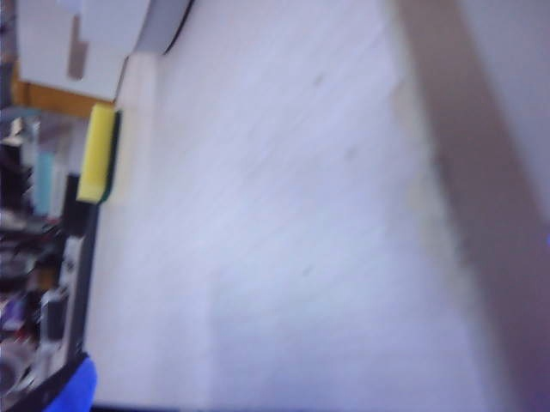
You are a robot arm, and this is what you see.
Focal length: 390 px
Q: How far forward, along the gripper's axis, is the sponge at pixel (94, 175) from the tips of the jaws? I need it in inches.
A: 13.1in
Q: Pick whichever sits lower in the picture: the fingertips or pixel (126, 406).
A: pixel (126, 406)
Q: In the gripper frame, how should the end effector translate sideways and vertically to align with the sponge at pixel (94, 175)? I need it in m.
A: left 0.210m; down 0.125m
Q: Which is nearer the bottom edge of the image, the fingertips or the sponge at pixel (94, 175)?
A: the fingertips
